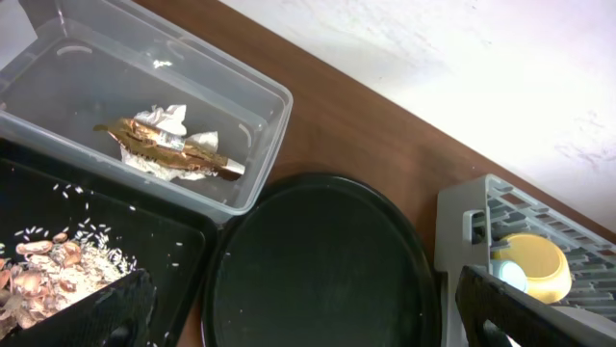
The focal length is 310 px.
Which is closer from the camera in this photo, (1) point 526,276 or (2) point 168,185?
(2) point 168,185

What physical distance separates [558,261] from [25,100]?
783 millimetres

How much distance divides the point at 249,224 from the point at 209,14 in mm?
371

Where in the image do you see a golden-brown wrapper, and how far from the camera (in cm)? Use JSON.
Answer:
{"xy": [174, 152], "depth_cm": 37.6}

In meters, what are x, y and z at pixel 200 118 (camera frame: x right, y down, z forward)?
(-0.158, -0.082, 0.452)

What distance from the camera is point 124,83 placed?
0.42m

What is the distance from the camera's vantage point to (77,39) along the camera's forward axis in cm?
41.5

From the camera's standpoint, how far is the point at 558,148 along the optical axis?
65.4 centimetres

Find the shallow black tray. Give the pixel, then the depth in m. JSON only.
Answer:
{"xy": [126, 226], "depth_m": 0.364}

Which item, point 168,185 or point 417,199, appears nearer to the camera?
point 168,185

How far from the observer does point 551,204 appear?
2.544 feet

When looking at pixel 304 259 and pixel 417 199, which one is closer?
pixel 304 259

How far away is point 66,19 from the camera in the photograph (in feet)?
1.34

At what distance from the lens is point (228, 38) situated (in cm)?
53.8

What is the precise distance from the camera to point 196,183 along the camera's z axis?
0.41 metres

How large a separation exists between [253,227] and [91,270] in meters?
0.19

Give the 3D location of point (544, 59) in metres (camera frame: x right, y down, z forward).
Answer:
(0.382, -0.187, 0.502)

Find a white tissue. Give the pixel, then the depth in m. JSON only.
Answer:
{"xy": [168, 120], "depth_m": 0.382}

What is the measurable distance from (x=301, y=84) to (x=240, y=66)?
19.3cm

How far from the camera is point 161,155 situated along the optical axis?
14.50 inches
